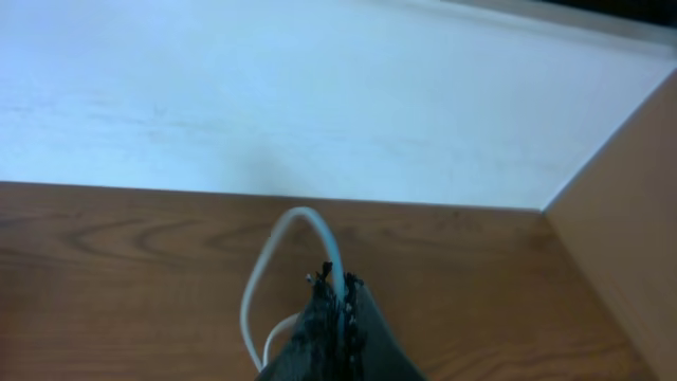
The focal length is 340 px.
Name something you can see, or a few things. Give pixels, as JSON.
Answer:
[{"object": "white cable", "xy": [299, 213]}]

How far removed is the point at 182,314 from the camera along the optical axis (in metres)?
0.461

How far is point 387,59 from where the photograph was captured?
0.488 metres

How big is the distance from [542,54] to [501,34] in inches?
3.17

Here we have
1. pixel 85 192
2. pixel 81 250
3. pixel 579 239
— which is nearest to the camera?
pixel 81 250

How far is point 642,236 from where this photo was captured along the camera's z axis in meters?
0.569

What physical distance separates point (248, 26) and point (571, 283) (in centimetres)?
70.1

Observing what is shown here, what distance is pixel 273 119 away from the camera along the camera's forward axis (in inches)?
20.79

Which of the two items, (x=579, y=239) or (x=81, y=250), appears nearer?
(x=81, y=250)

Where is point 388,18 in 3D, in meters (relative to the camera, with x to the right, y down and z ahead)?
(0.070, -0.225, 0.451)

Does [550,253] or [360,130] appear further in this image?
[550,253]

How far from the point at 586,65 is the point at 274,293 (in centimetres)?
59.7

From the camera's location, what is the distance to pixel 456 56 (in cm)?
49.7

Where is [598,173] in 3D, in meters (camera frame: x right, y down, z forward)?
(0.500, -0.030, 0.647)

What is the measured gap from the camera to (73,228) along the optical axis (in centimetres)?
52.1

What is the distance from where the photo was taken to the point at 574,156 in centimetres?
66.7

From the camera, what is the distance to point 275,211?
24.52 inches

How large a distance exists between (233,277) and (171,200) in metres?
0.191
